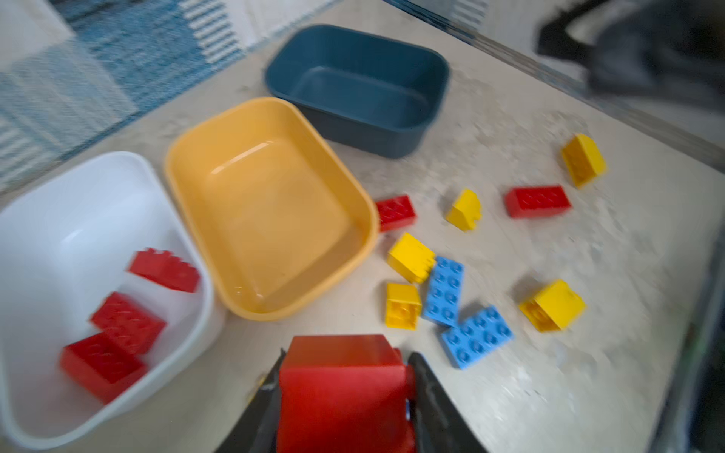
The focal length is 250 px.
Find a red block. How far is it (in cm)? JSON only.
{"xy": [96, 364], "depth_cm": 22.9}
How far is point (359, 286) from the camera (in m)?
0.288
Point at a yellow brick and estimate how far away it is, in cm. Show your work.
Position in the image: (580, 153)
Edges: (571, 140), (593, 179)
Span in the image = sqrt((593 - 571)^2 + (179 - 140)^2) = 45 px
Real span: about 6.0 cm
Depth = focal length * real span / span in the image = 250 * 6.0 / 45 = 33.3 cm
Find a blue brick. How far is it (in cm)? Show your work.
Position in the image: (469, 340)
Edges: (447, 354), (504, 320)
Span in the image = sqrt((504 - 447)^2 + (354 - 320)^2) = 66 px
Real span: about 6.7 cm
Depth = focal length * real span / span in the image = 250 * 6.7 / 66 = 25.4 cm
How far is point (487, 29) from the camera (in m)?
0.505
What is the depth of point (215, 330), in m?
0.252
